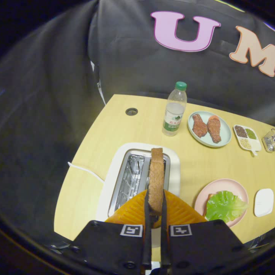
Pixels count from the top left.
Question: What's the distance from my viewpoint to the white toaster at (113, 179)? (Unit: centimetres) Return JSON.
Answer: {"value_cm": 20.0}

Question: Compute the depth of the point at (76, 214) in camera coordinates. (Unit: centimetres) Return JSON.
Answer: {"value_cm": 28.5}

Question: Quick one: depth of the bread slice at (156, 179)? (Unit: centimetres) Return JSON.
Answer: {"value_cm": 12.6}

